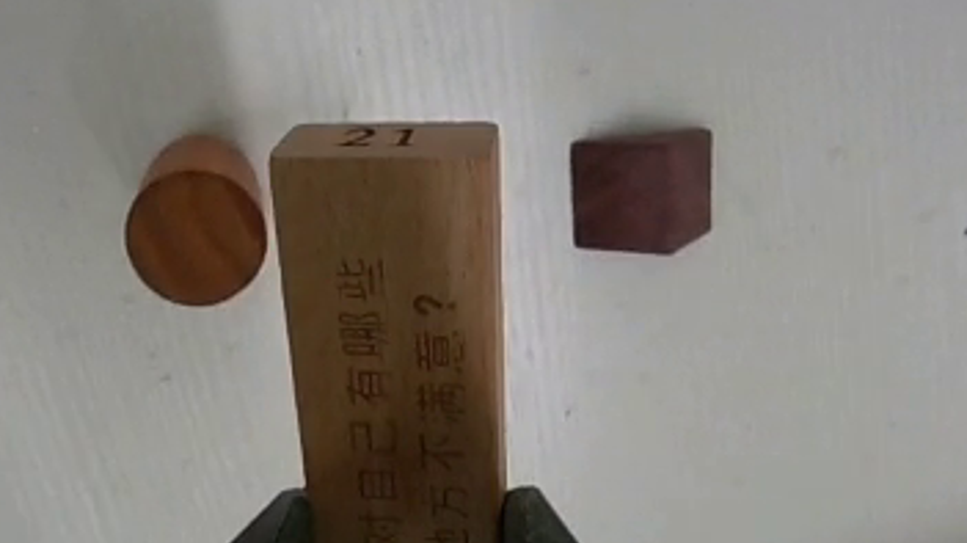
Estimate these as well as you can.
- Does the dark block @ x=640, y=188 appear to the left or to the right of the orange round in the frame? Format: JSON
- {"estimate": "right"}
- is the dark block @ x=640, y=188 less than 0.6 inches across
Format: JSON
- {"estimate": false}
